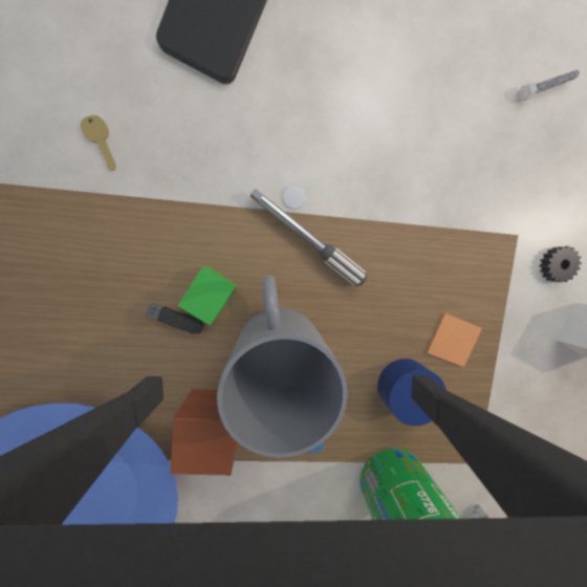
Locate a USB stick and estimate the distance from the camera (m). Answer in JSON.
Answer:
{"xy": [175, 319], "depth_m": 0.245}

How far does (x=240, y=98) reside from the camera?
23.6 cm

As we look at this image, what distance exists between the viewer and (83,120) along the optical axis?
0.225 m

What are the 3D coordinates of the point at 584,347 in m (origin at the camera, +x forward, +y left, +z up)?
(0.264, -0.299, -0.055)

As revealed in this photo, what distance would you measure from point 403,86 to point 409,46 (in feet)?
0.115

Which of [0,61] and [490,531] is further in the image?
[0,61]

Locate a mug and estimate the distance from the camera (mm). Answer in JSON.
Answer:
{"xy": [281, 384], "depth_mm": 266}

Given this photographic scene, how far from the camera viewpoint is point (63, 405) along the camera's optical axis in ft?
0.787

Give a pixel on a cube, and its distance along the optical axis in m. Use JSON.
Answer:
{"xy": [201, 437], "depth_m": 0.217}

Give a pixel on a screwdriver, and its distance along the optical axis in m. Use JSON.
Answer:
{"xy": [323, 249], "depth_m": 0.243}

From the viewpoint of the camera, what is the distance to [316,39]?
0.235m

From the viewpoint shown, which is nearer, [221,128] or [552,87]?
[221,128]

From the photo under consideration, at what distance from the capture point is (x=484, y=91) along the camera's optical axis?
0.253 m

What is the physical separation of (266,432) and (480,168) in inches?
12.63

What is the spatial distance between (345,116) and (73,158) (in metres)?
0.251

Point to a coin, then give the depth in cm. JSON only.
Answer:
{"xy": [294, 196], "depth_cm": 24.8}

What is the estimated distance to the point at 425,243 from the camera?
265 mm

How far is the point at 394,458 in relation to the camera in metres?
0.270

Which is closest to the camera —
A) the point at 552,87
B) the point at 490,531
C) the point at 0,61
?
the point at 490,531

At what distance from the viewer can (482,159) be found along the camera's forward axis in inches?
10.27

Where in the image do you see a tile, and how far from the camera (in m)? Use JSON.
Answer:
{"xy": [453, 340], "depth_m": 0.277}

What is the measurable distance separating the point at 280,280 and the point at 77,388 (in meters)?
0.227

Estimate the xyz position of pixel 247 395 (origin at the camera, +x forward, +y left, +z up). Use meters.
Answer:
(0.227, 0.040, -0.090)
